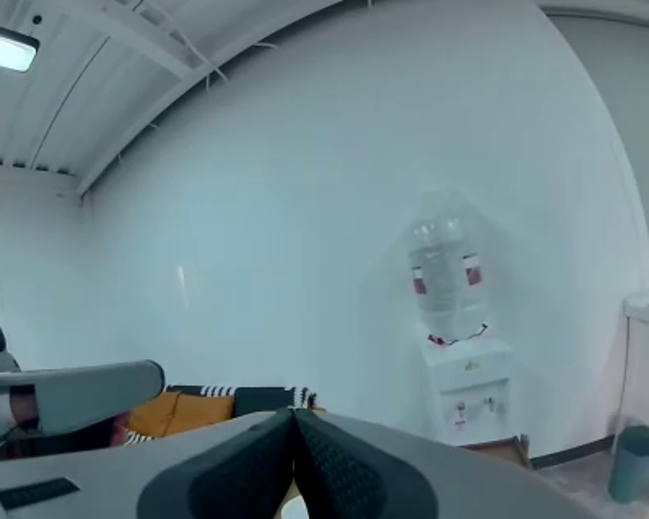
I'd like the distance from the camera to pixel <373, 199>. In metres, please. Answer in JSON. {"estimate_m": 1.143}
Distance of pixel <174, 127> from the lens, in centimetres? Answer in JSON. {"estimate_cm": 160.6}
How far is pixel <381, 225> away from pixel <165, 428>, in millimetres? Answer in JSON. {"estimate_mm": 1762}
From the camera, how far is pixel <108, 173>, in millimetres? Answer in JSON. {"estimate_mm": 1904}
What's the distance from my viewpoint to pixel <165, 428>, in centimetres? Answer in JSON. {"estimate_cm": 114.3}
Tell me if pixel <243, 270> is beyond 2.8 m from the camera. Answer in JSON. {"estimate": false}
